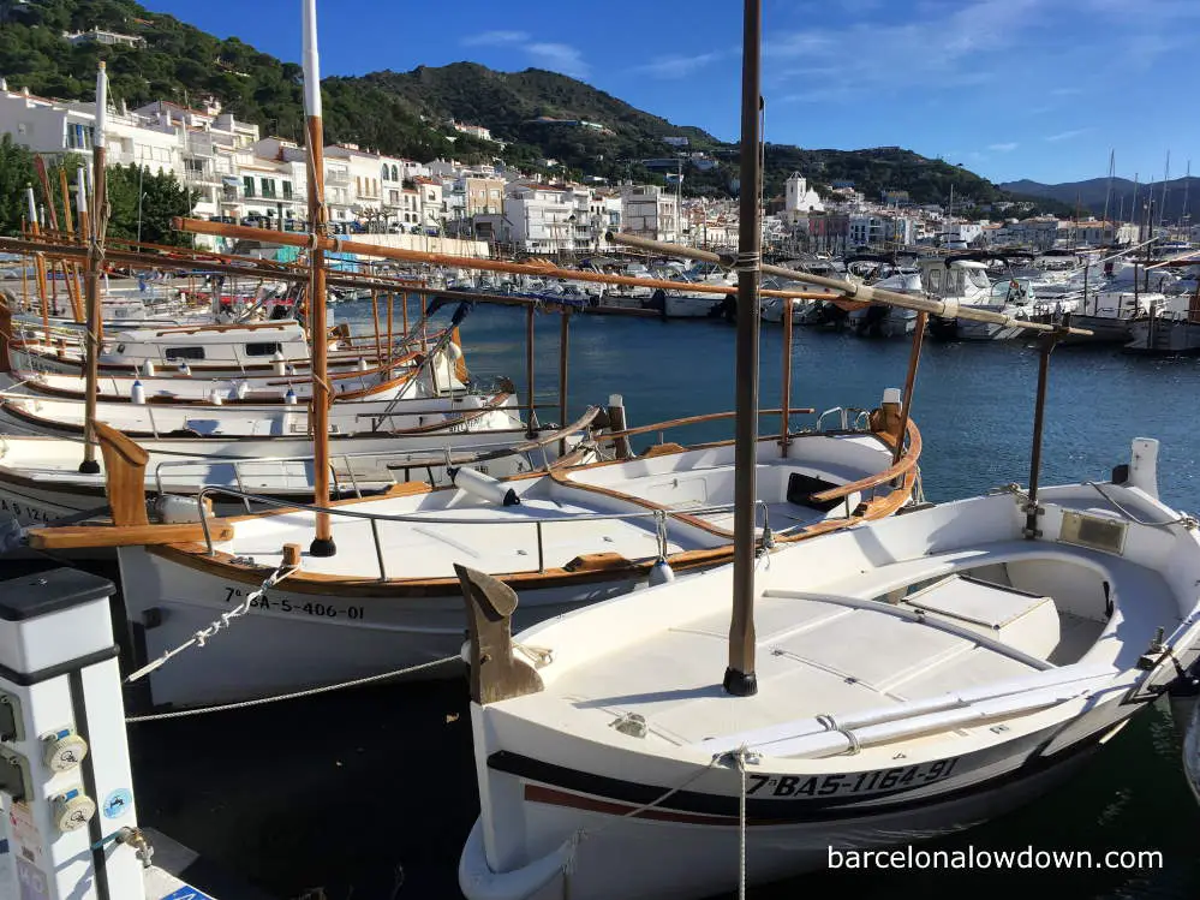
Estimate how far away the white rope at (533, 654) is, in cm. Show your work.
Edge pixels: (513, 652), (554, 656)
True span ≈ 27.4 cm
Span in the image = √((554 − 513)² + (656 − 652)²) = 41 px
Focal length ≈ 880 px
Distance = focal length × true span / span in the image = 880 × 27.4 / 41 = 588.1 cm
